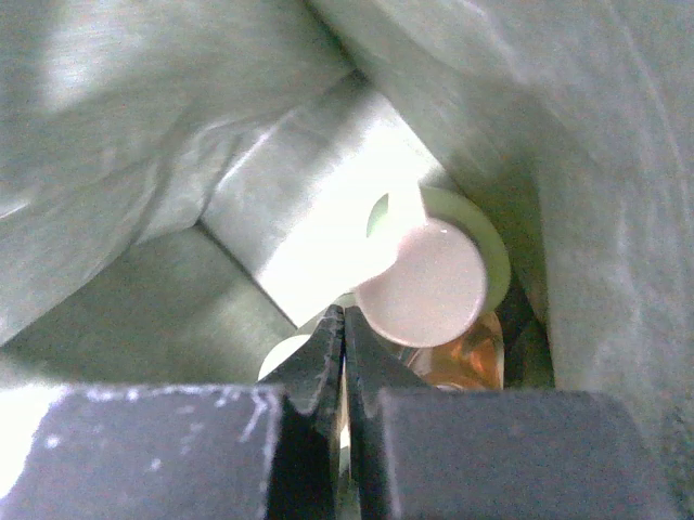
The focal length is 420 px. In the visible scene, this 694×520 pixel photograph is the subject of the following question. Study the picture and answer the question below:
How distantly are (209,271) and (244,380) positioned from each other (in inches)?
3.89

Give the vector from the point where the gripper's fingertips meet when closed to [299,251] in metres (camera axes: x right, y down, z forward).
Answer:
(-0.039, -0.027, 0.205)

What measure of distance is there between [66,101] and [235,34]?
0.085 m

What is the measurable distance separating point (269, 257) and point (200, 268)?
5.7 centimetres

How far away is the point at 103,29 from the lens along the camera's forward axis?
0.145 m

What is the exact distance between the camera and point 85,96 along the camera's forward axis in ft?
0.524

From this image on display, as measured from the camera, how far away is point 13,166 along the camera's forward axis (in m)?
0.156

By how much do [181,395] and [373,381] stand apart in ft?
0.170

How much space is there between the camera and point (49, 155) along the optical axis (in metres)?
0.167

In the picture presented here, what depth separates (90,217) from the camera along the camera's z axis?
0.228 metres

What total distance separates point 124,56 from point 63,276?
131 millimetres

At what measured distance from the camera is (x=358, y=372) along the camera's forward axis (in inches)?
3.42

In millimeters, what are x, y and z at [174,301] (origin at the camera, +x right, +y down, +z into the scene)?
(-126, 28, 303)

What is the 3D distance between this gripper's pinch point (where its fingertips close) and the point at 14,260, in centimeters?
15.9

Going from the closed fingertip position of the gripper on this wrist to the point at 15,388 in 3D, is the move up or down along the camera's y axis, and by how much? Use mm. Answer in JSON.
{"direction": "down", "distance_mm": 40}

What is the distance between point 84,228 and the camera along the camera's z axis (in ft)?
0.749

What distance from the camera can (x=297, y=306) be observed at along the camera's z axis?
362 mm

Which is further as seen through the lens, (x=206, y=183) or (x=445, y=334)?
(x=206, y=183)

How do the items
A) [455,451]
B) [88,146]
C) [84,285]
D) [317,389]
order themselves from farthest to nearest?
[84,285], [88,146], [317,389], [455,451]

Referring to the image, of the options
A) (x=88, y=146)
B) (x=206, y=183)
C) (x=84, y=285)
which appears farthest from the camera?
(x=206, y=183)

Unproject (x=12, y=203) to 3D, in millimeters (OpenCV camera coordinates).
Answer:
(-137, -24, 170)

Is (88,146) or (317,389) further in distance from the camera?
(88,146)

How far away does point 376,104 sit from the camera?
32.0 cm

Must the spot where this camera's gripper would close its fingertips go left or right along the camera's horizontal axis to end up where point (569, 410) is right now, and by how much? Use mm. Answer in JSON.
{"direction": "right", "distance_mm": 19}

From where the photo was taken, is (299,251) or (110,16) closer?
(110,16)

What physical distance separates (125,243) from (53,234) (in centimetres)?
7.7

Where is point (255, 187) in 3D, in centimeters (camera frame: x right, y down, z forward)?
(-7.9, -6.4, 35.6)
